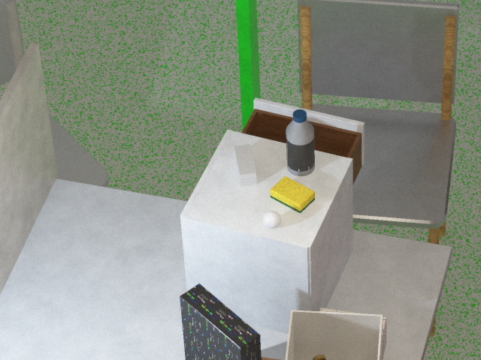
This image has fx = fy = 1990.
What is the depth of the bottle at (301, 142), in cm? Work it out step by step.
True span ≈ 6.0 cm
Edge pixels: (286, 142), (313, 142)
Span in pixels = 313 - 286 = 27 px
Depth = focal length * true span / span in pixels = 1990 * 6.0 / 27 = 442.2 cm
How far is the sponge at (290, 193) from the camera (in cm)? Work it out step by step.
True span ≈ 8.7 cm
Edge pixels: (275, 185), (309, 203)
Span in pixels = sqrt((309 - 275)^2 + (203 - 185)^2) = 38 px
Depth = focal length * true span / span in pixels = 1990 * 8.7 / 38 = 455.6 cm
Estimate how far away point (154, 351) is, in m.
4.503
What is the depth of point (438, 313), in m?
5.517
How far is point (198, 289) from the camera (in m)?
4.242
